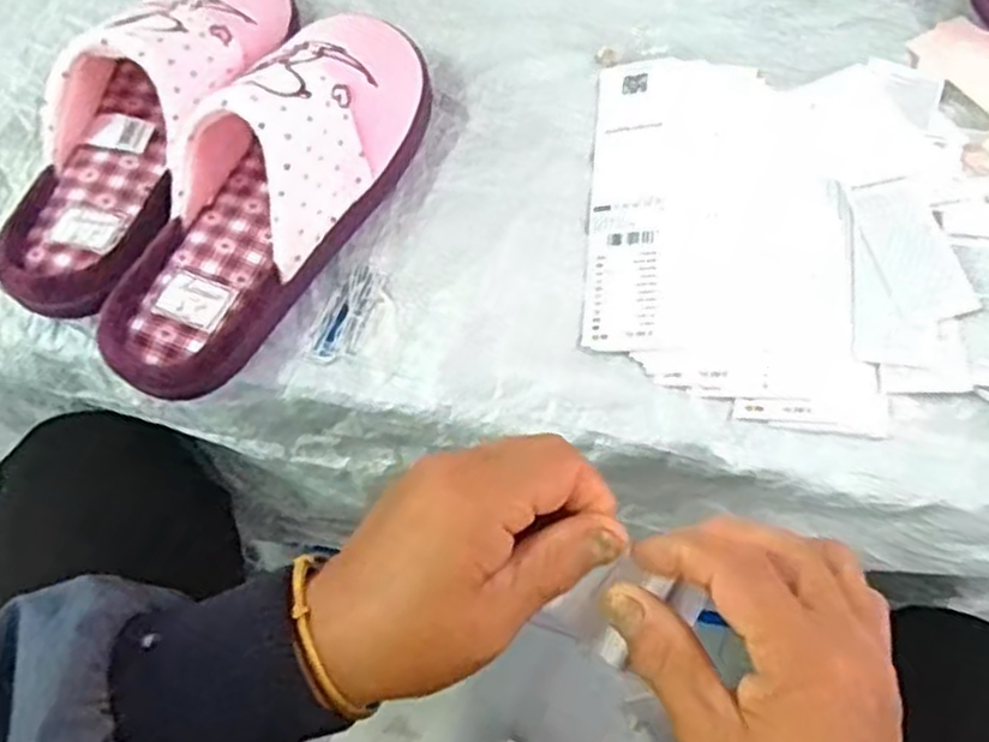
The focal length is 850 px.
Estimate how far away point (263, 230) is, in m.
0.401
